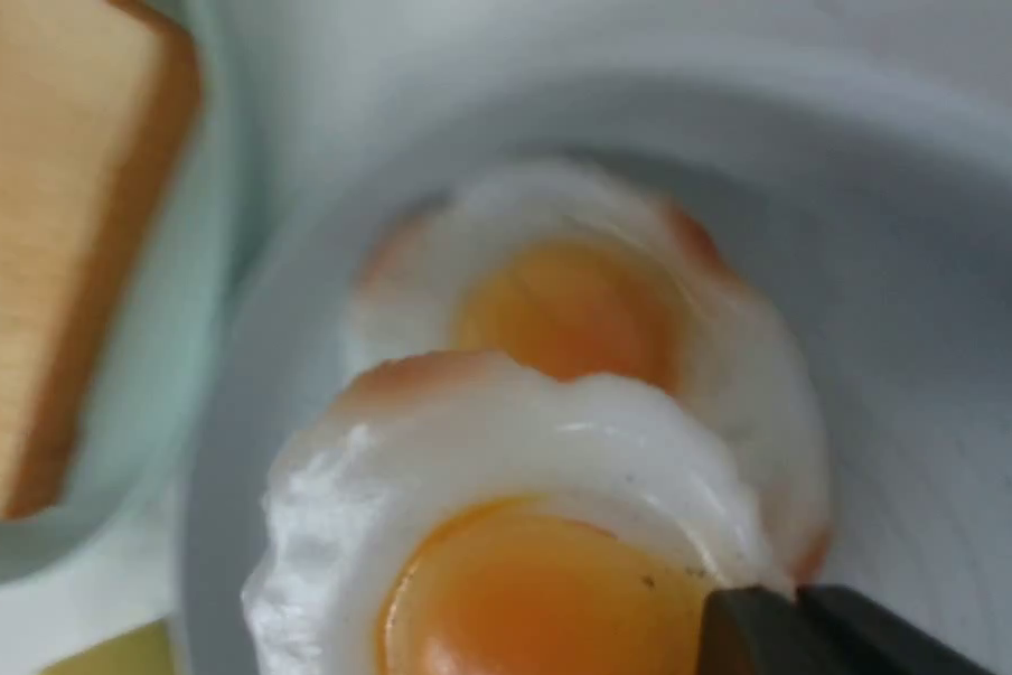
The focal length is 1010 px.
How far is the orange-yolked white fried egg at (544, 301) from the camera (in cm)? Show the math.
Physical size: about 7.9 cm
Edge pixels: (394, 233), (822, 428)
Apparent size = sqrt((822 - 394)^2 + (428 - 233)^2) = 470 px
Depth = focal length * physical size / apparent size = 1010 * 7.9 / 470 = 17.0 cm
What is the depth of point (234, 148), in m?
0.202
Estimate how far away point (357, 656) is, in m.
0.128
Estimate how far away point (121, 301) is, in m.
0.230
